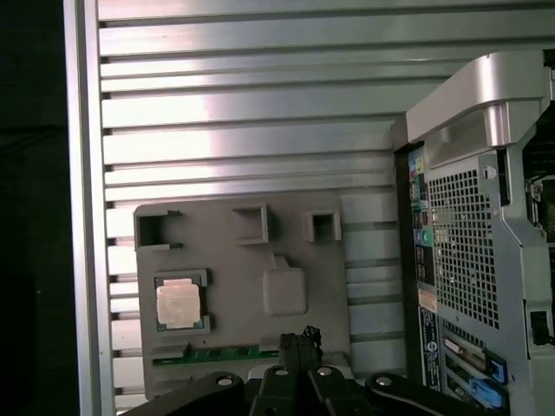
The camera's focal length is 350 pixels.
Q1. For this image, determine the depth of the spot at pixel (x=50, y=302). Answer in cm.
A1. 118.6 centimetres.

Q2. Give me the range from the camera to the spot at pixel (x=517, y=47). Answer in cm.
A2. 37.9 centimetres.

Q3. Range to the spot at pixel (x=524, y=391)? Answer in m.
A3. 0.208 metres.

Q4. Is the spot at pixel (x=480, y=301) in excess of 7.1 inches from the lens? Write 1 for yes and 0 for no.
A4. 1

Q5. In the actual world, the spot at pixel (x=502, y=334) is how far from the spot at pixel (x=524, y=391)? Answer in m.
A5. 0.033 metres.

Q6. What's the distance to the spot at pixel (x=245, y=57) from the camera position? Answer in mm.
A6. 375 millimetres.

